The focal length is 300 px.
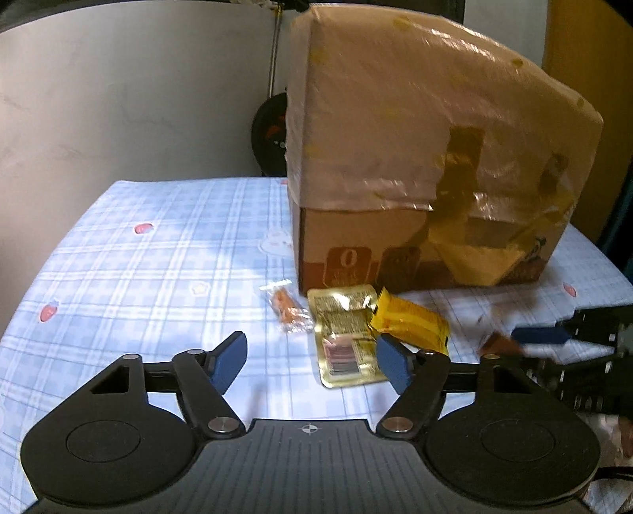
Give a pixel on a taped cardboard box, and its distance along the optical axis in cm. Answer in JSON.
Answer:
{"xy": [427, 158], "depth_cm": 17.8}

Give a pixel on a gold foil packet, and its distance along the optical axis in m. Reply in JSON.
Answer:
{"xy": [344, 336], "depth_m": 0.217}

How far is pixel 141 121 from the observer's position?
2.693 feet

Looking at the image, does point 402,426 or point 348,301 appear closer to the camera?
point 402,426

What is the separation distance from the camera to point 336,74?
0.14 meters

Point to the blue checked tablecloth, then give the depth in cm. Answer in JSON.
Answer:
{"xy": [139, 256], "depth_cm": 27.6}

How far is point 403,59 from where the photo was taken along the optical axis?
0.13 meters

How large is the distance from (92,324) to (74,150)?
31.76 inches

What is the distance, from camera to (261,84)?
4.126 feet

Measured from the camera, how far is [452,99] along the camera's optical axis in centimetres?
15.1

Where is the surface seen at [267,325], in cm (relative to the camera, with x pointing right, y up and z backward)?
(-3.7, -4.7, -22.5)

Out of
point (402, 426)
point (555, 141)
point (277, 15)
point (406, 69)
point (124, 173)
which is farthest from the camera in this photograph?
point (277, 15)

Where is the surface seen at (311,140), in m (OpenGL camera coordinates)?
(-0.002, 0.074, -0.165)

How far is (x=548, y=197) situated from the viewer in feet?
0.67

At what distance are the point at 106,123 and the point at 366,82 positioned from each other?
96.4cm

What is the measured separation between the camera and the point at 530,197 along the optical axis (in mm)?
202

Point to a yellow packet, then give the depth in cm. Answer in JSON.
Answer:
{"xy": [410, 325], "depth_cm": 21.5}

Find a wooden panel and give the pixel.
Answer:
[589,78]

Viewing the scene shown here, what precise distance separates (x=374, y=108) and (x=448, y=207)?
9.4 centimetres

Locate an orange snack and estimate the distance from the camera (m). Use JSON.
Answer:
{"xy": [288, 310], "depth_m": 0.229}

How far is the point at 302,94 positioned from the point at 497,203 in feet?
0.55

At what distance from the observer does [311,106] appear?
152 mm
